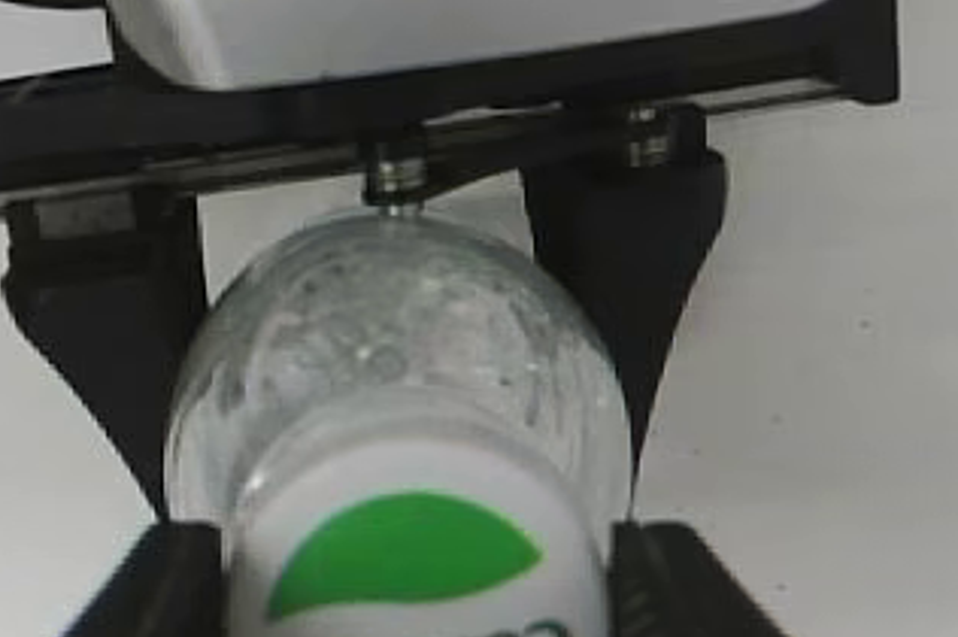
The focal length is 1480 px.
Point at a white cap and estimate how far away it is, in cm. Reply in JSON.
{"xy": [416, 629], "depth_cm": 10.9}
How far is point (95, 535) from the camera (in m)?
0.287
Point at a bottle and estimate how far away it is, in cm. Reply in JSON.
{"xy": [398, 414], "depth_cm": 11.5}
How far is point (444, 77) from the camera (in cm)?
17.7
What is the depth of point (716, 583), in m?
0.106
